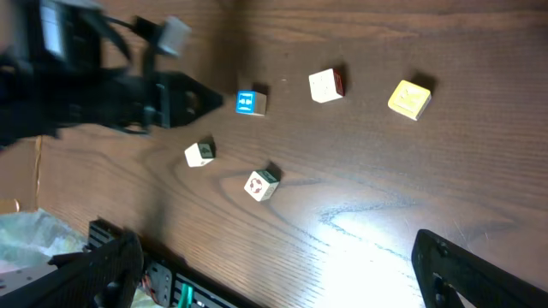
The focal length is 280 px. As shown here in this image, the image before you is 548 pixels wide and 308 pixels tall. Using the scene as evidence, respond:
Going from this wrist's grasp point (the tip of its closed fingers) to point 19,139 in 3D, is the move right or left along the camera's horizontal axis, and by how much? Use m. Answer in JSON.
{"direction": "left", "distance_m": 0.221}

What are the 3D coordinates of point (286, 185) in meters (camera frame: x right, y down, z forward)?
(0.021, 0.045, 0.383)

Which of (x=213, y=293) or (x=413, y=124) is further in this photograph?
(x=213, y=293)

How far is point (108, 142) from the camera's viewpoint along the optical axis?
624mm

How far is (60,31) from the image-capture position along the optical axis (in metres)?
0.24

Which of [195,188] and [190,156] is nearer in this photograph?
[190,156]

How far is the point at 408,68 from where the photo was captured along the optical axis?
0.30 metres

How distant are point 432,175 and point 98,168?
673mm

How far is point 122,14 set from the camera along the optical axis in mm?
593

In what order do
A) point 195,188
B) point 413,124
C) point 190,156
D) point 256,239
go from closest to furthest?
point 413,124 → point 256,239 → point 190,156 → point 195,188

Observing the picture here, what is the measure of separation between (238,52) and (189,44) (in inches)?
4.46

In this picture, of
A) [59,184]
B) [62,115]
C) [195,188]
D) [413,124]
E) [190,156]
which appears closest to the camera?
[62,115]

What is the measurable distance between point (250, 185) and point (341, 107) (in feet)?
0.51

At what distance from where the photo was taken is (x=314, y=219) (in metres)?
0.36

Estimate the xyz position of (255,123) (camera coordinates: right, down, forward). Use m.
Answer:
(-0.023, -0.043, 0.410)

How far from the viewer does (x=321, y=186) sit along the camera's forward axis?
1.169ft

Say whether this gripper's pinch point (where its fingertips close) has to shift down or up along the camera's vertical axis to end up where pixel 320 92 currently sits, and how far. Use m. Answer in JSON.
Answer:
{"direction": "up", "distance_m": 0.105}

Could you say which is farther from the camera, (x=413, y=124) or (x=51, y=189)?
(x=51, y=189)

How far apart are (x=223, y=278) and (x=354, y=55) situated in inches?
14.96

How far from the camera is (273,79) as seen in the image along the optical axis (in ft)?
1.29

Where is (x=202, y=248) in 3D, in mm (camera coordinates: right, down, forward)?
(-116, 162, 468)

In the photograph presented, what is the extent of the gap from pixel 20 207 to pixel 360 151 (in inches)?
38.61

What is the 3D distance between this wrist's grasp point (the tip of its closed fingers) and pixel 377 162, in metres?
0.26

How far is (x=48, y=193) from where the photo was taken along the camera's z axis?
2.604ft

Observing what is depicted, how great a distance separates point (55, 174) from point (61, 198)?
7.6cm

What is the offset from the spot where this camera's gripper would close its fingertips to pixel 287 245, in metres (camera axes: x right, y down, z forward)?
(0.022, 0.094, 0.288)

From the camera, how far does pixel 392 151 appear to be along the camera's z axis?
0.31m
